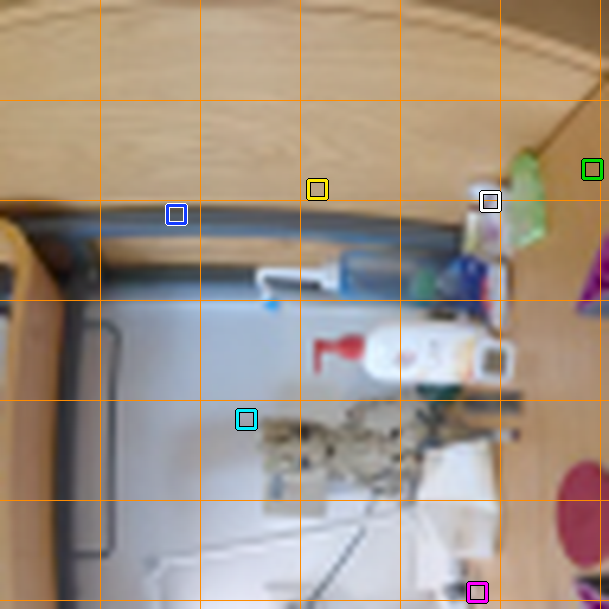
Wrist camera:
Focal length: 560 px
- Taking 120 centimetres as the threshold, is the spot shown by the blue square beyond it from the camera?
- No.
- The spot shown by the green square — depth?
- 43.0 centimetres.
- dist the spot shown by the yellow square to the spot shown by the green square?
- 30.7 centimetres.
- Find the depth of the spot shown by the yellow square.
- 63.6 centimetres.
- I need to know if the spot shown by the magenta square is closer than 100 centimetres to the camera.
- Yes.
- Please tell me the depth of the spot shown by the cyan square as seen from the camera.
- 79.8 centimetres.
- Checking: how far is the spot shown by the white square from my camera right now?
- 59.6 centimetres.
